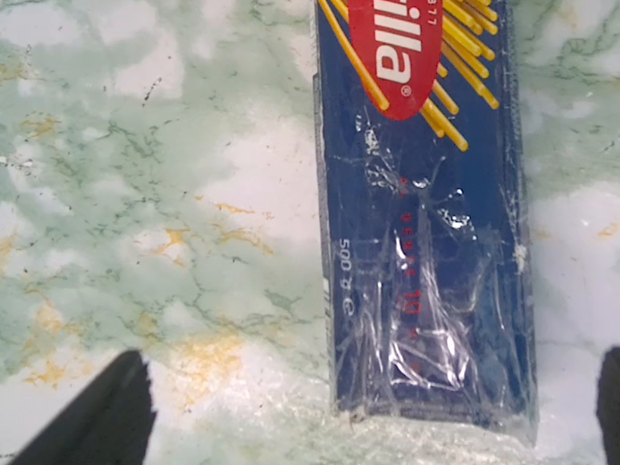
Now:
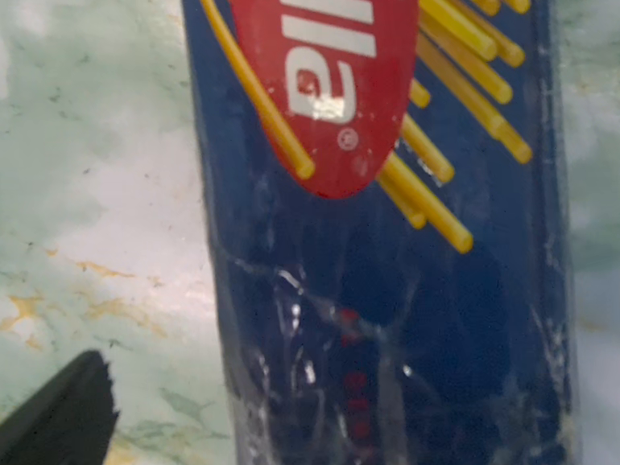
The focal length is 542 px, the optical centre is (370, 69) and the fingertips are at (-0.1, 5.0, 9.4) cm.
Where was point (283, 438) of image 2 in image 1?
[365, 252]
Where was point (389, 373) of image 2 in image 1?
[424, 213]
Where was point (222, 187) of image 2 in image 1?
[337, 119]
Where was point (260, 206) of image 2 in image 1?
[358, 127]
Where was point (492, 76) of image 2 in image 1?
[479, 64]
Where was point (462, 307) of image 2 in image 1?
[462, 180]
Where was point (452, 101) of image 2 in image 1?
[458, 75]
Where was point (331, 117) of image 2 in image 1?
[398, 80]
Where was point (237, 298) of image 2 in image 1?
[341, 179]
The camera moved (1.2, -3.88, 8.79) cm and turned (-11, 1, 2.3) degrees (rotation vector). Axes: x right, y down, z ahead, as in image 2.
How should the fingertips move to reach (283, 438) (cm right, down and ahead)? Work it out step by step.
Match in image 1: (365, 252)
Lens distortion: small
With the camera's turn undone = (365, 252) rotated by (11, -1, -2.3) degrees = (361, 142)
Parallax in y = 142 − 438 = -296 px
Pixels from centre = 142 − 69 = 73 px
Depth = (focal length × move down − pixels from centre × move ahead) ÷ parallax = (542 × (-3.88) − 73 × 8.79) ÷ (-296) = (-2102.96 − 641.67) ÷ (-296) = -2744.63 ÷ (-296) = 9.3 cm
Right of the camera ≈ -1.5 cm
Down from the camera ≈ 6.0 cm
From the fingertips = (right, down, depth) − fingertips = (-1.5, 6.0, 9.3) − (-0.1, 5.0, 9.4) = (-1.4, 1.0, -0.1) cm
Would the fingertips close on that exact spot? yes
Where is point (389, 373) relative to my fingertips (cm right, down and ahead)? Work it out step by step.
Match in image 1: (424, 213)
Lens distortion: small
With the camera's turn undone = (424, 213) rotated by (11, -1, -2.3) degrees = (416, 104)
Parallax in y = 104 − 373 = -269 px
Pixels from centre = 104 − 69 = 35 px
Depth = (focal length × move down − pixels from centre × move ahead) ÷ parallax = (542 × (-3.88) − 35 × 8.79) ÷ (-269) = (-2102.96 − 307.65) ÷ (-269) = -2410.61 ÷ (-269) = 9.0 cm
Right of the camera ≈ 0.3 cm
Down from the camera ≈ 4.7 cm
From the fingertips = (right, down, depth) − fingertips = (0.3, 4.7, 9.0) − (-0.1, 5.0, 9.4) = (0.4, -0.3, -0.4) cm
Would the fingertips close on that exact spot? yes
